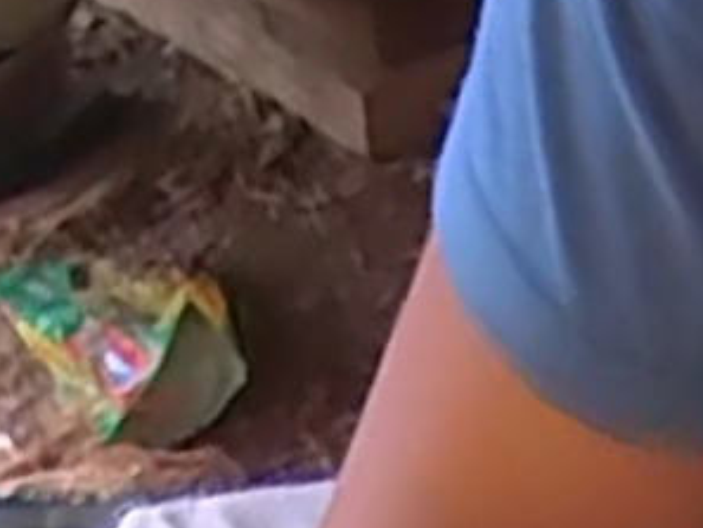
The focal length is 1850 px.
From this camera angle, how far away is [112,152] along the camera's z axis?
1.18 m

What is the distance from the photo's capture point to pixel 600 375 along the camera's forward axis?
0.36 meters

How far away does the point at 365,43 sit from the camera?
1101mm

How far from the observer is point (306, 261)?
1060mm

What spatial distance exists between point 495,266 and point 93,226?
0.72 meters

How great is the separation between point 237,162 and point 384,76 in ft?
0.34

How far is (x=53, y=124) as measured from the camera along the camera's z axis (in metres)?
1.25

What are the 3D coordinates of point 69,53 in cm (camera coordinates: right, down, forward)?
(-19.3, -14.4, 126.9)

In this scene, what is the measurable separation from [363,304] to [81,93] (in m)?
0.33

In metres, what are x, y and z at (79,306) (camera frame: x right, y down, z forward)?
(-0.144, 0.022, 0.984)

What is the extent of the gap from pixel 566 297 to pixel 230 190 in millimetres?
759

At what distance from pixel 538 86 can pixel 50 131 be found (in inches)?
36.82

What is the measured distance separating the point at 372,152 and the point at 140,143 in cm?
15.5

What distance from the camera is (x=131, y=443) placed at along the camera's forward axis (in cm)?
90.2

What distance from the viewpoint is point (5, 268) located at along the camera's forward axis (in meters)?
1.05

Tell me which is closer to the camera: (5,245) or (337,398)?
(337,398)

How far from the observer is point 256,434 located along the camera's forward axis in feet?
3.05

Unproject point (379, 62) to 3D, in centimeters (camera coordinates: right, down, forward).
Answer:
(1.7, -12.1, 110.9)

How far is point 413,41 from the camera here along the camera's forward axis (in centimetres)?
111.3
